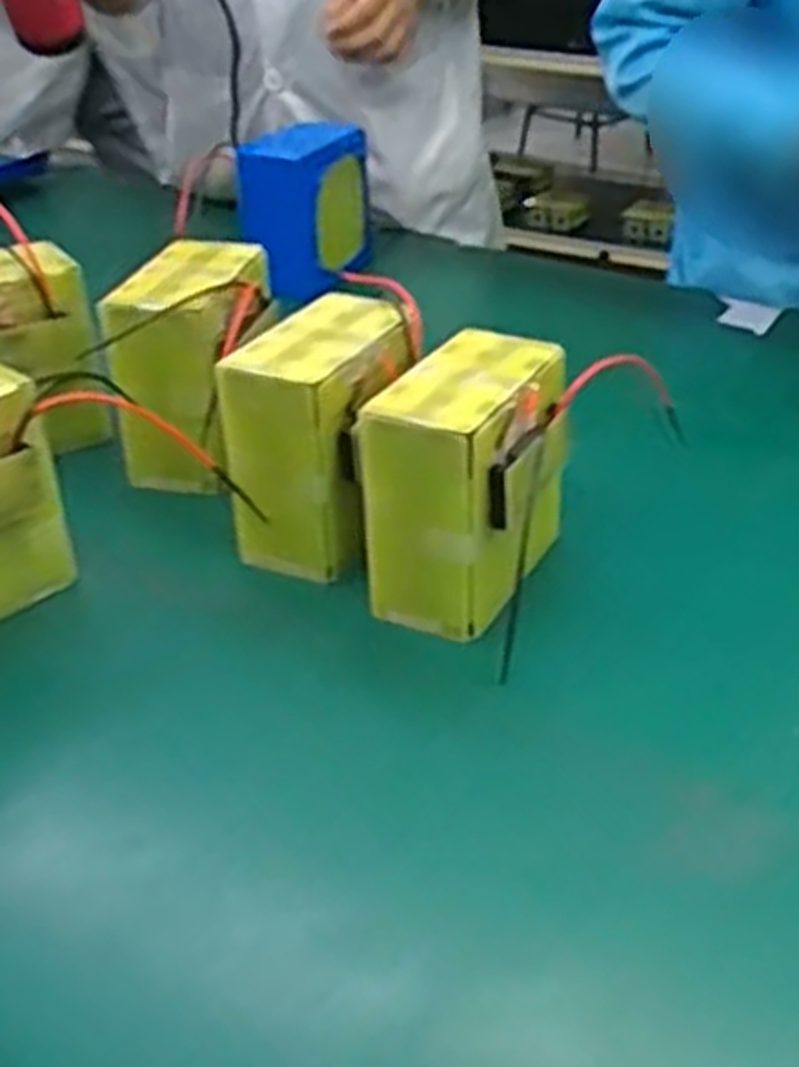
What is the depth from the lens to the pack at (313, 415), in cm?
82.8
